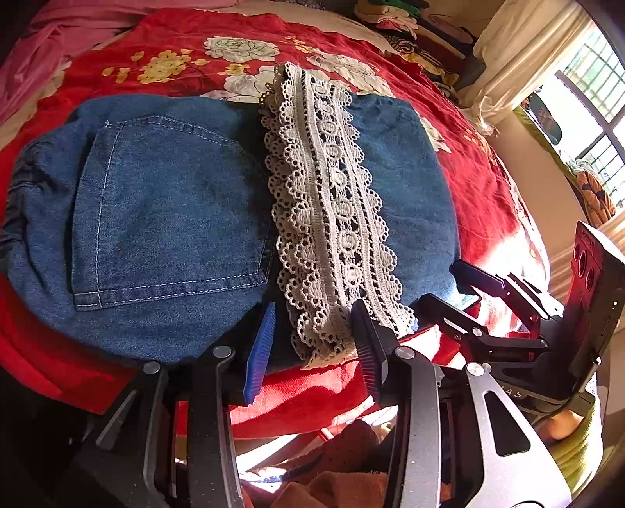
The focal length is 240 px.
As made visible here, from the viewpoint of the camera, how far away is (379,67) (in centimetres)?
40.8

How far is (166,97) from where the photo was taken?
0.365 feet

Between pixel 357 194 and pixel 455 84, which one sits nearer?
pixel 357 194

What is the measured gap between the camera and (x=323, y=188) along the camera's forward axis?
13.2 centimetres

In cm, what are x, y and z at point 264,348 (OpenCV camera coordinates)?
(-1.9, 4.0, 9.0)

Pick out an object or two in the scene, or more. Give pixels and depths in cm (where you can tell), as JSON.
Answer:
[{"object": "white lace strip", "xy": [332, 218]}, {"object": "back pocket", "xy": [168, 211], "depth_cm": 10.0}]

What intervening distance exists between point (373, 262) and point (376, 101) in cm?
16.0

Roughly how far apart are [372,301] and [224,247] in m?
0.084

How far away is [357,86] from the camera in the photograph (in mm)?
284

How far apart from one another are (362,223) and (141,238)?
0.391 feet

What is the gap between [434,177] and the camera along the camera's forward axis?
0.199m

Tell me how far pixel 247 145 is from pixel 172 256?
87 mm

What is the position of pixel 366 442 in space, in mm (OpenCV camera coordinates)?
(81, 284, 264)

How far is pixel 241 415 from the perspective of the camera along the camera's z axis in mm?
107

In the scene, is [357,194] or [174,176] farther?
[357,194]

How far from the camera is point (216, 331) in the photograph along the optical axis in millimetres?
98

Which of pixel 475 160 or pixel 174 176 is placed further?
pixel 475 160

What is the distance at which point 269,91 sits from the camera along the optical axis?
0.148 meters
